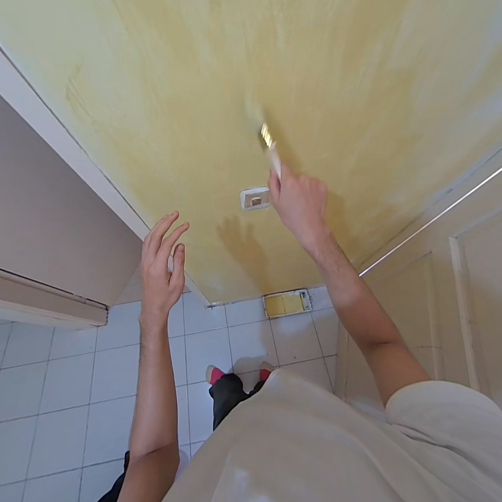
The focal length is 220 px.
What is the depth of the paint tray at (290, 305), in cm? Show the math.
Edge pixels: (264, 308), (310, 300)
Real span ≈ 32.5 cm
Apparent span = √((310 - 264)² + (308 - 300)²) = 47 px
Depth = focal length · real span / apparent span = 220 · 32.5 / 47 = 152.1 cm
